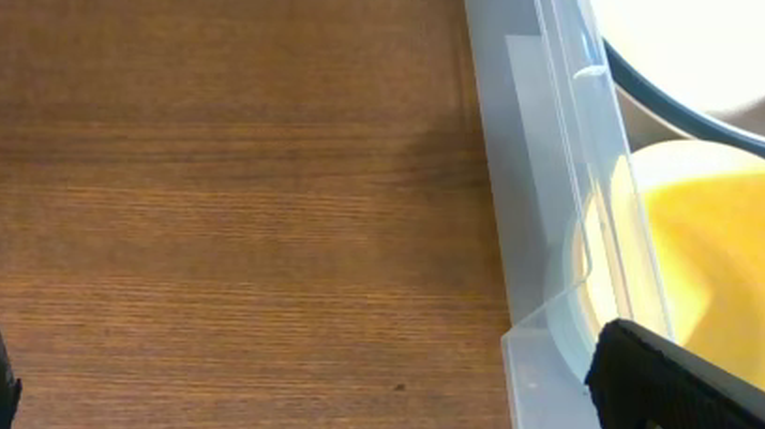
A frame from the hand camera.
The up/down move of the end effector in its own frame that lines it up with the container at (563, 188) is 3.6 centimetres down.
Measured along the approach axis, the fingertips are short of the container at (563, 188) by 11.3 centimetres.
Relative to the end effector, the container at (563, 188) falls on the right.
